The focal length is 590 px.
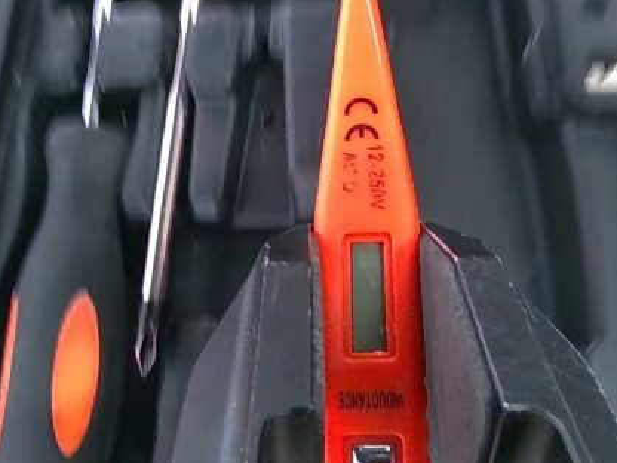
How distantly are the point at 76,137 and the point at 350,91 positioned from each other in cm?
6.6

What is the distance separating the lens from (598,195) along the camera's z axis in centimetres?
10.6

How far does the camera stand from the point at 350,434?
3.34 inches

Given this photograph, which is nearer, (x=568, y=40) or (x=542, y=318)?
(x=542, y=318)

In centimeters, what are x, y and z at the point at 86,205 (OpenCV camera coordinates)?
(-4.6, -0.5, 12.2)

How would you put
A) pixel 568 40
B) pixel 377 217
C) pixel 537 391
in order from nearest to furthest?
pixel 537 391 < pixel 377 217 < pixel 568 40

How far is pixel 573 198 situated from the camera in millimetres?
108

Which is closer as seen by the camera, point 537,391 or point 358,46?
point 537,391

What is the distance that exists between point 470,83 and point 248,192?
5.6 centimetres

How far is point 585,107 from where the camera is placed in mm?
108

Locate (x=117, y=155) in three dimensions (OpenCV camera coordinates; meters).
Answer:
(-0.041, -0.017, 0.127)

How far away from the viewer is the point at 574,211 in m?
0.11

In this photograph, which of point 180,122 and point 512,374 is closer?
point 512,374

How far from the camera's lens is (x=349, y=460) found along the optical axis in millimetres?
85

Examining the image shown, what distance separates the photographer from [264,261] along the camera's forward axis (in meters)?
0.08

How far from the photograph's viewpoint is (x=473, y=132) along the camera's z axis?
0.13 m

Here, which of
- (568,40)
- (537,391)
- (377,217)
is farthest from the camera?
(568,40)

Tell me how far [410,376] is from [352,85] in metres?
0.05

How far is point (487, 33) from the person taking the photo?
5.27 inches

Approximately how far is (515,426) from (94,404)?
8.5cm

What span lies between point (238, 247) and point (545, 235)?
6.3 centimetres

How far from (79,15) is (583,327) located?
0.431 ft

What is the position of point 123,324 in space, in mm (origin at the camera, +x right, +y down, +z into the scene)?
(-38, 19, 122)
